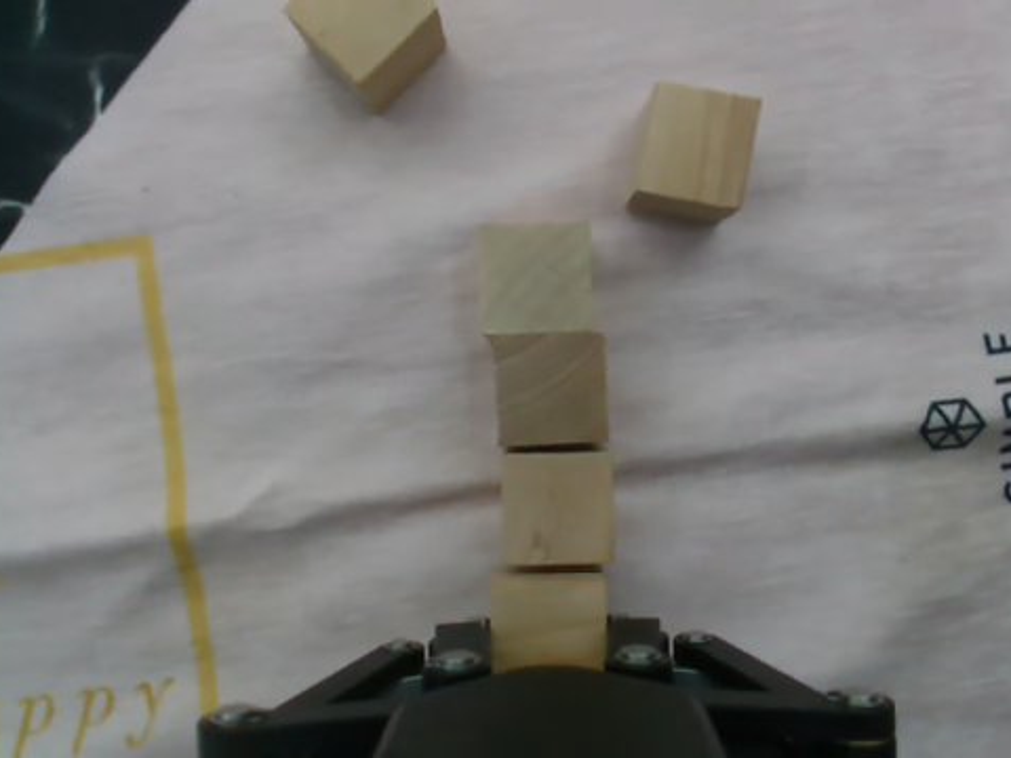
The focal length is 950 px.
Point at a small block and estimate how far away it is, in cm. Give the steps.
Pixel: (554, 483)
Endpoints: (504, 508), (613, 508)
Size in pixels = 613 - 504 = 109 px
Real size ≈ 2.9 cm
Distance from the camera = focal length * real size / size in pixels = 950 * 2.9 / 109 = 25.3 cm
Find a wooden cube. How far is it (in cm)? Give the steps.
Pixel: (538, 253)
Endpoints: (480, 280), (590, 276)
Size in pixels = sqrt((590 - 480)^2 + (280 - 276)^2) = 110 px
Real size ≈ 2.9 cm
Distance from the camera = focal length * real size / size in pixels = 950 * 2.9 / 110 = 25.0 cm
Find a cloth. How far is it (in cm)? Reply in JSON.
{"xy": [925, 260], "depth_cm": 28.2}
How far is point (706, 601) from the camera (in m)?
0.28
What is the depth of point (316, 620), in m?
0.28
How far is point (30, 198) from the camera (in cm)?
27.9
